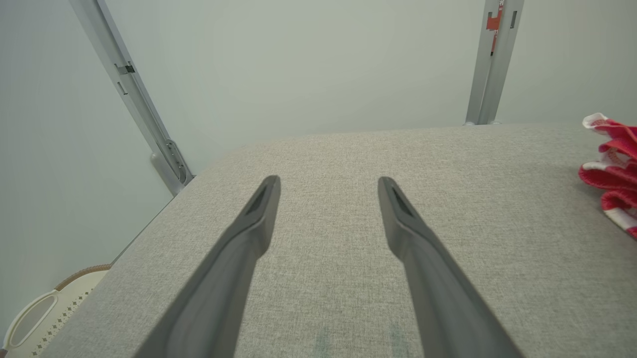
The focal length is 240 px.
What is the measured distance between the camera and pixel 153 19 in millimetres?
642

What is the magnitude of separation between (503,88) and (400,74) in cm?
25.9

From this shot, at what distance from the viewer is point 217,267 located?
2.59 inches

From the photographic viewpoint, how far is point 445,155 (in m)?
0.304

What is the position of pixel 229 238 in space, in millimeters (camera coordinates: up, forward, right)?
(-21, 75, -27)

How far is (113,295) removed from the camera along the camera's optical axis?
0.225 metres

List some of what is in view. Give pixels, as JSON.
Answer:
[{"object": "pale basket", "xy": [40, 313]}]

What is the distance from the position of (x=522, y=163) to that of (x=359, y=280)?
0.233 metres

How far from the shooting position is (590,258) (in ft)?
0.550

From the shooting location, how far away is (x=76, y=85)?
0.547 m

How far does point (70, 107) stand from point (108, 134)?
101mm

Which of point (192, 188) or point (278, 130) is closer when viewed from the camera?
point (192, 188)

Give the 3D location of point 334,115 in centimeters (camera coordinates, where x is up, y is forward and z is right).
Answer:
(16.2, 71.8, 4.6)

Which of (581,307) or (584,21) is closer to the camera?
(581,307)

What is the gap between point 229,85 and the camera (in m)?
0.716

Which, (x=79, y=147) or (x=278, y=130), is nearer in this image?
(x=79, y=147)

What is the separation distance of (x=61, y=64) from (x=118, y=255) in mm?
484

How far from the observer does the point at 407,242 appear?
0.256ft
